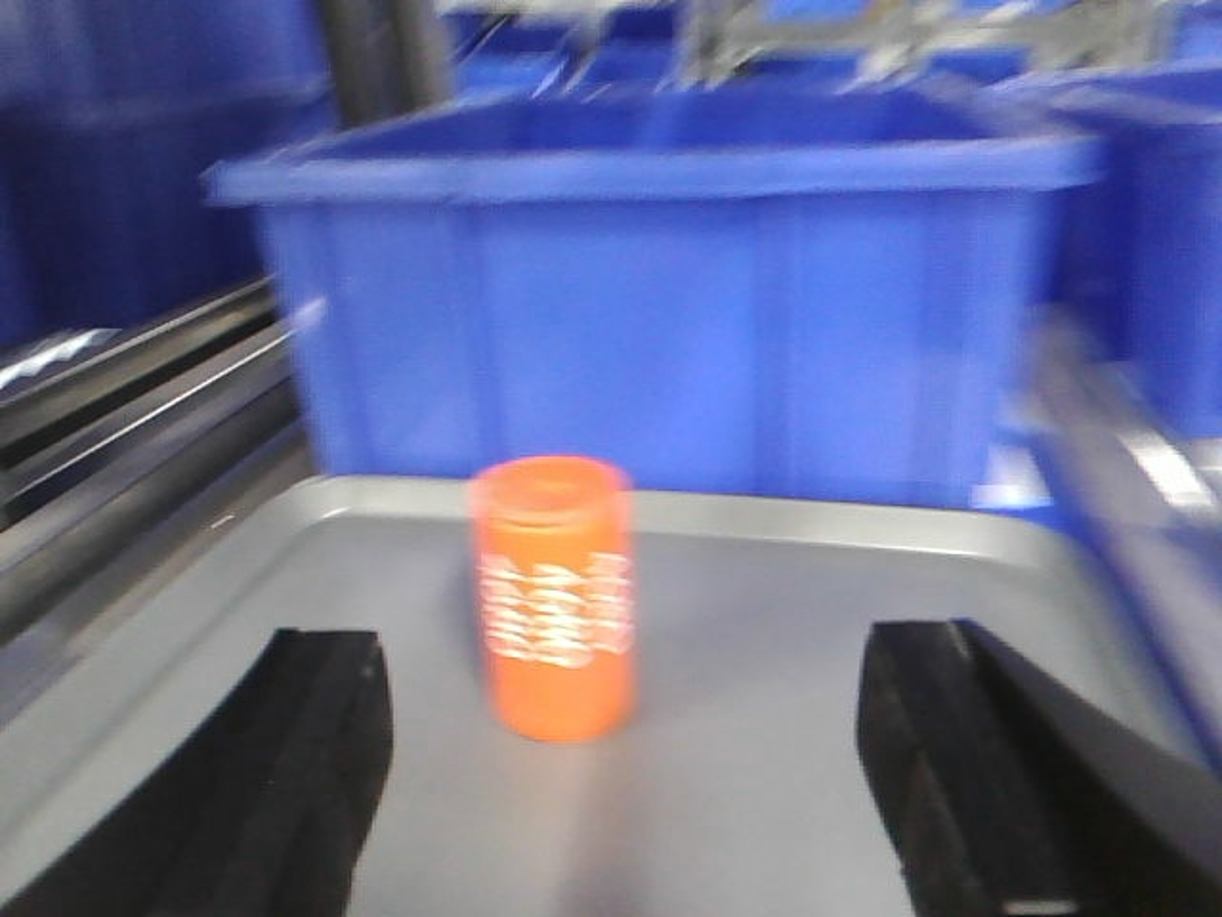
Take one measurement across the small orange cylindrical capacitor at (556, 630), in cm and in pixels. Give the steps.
Actual size ≈ 9.3 cm
Opposite edges: (547, 458), (562, 742)
Size in the image = sqrt((562 - 547)^2 + (742 - 458)^2) = 284 px
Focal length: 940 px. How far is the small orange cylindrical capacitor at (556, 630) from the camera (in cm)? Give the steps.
Distance from the camera = focal length * actual size / size in the image = 940 * 9.3 / 284 = 30.8 cm
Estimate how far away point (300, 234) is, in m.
0.42
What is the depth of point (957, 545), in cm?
40.9
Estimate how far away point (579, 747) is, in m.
0.31
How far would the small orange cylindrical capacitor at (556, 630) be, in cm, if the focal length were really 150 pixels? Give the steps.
Distance from the camera = focal length * actual size / size in the image = 150 * 9.3 / 284 = 4.9 cm
